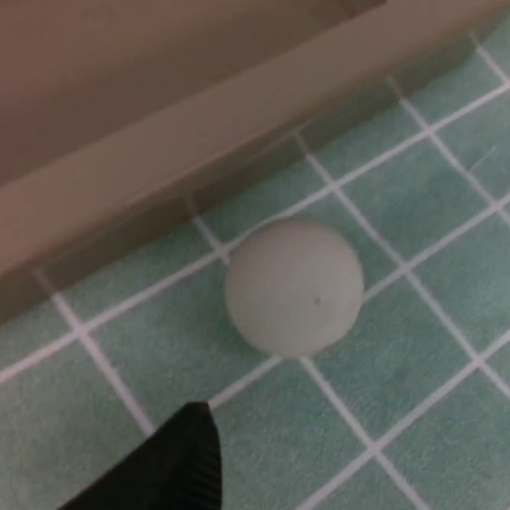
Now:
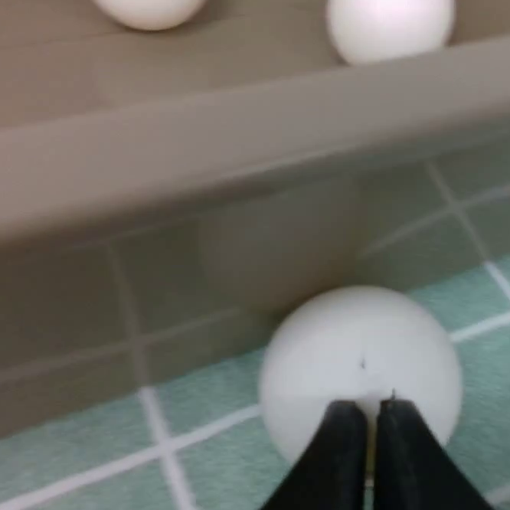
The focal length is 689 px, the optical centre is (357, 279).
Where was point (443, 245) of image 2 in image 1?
[380, 95]
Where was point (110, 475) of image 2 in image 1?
[193, 273]
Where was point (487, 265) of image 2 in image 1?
[401, 101]
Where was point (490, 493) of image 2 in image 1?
[423, 251]
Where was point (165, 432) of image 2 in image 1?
[218, 243]
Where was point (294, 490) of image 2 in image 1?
on the gripper
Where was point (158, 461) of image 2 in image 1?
[219, 261]
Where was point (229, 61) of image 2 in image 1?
out of view
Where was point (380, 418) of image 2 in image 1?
on the gripper
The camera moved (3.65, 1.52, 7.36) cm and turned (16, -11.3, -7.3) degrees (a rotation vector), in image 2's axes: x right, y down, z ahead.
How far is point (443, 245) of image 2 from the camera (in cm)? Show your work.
In image 1: (380, 95)
Lens distortion: small
With the camera's turn undone = (380, 95) rotated by (-16, 11.3, 7.3) degrees = (527, 302)
Parallax in x = 527 - 443 = 84 px
Pixels from centre = 527 - 357 = 170 px
Depth = (focal length * move right - pixels from centre * move ahead) / parallax = (689 * 3.65 - 170 * 7.36) / 84 = (2514.85 - 1251.2) / 84 = 1263.65 / 84 = 15.0 cm
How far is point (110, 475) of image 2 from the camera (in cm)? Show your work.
In image 1: (193, 273)
Lens distortion: small
With the camera's turn undone = (193, 273) rotated by (-16, 11.3, 7.3) degrees = (319, 455)
Parallax in x = 319 - 110 = 209 px
Pixels from centre = 319 - 357 = -38 px
Depth = (focal length * move right - pixels from centre * move ahead) / parallax = (689 * 3.65 - (-38) * 7.36) / 209 = (2514.85 - (-279.68)) / 209 = 2794.53 / 209 = 13.4 cm
